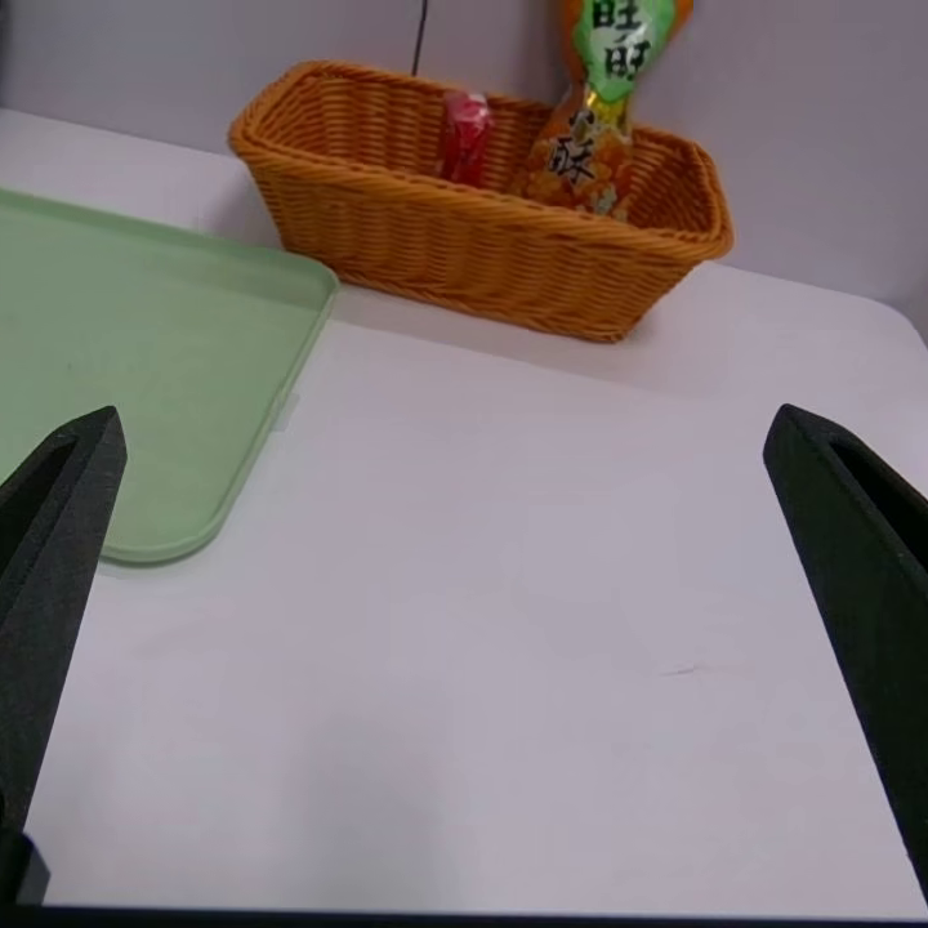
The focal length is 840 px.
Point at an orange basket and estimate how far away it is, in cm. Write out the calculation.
Position in the image: (549, 268)
Edge pixels: (232, 147), (717, 257)
Apparent span = √((717 − 232)² + (257 − 147)²) = 497 px
True span ≈ 27.0 cm
Depth = focal length × true span ÷ apparent span = 840 × 27.0 ÷ 497 = 45.6 cm
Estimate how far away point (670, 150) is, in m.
0.58
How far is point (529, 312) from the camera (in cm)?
51.5
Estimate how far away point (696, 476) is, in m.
0.43
